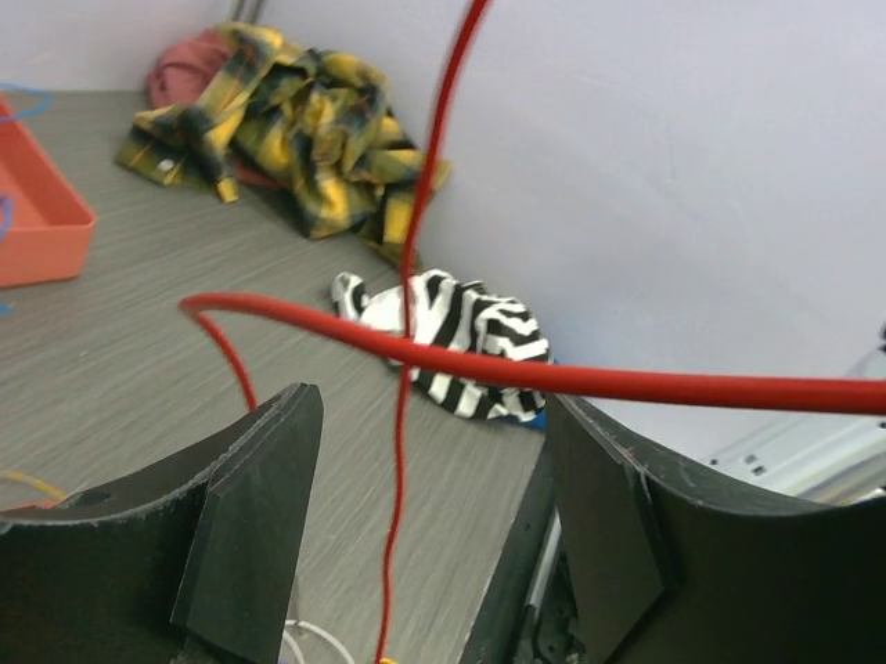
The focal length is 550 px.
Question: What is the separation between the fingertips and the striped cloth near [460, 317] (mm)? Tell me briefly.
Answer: Around 449mm, I'd say.

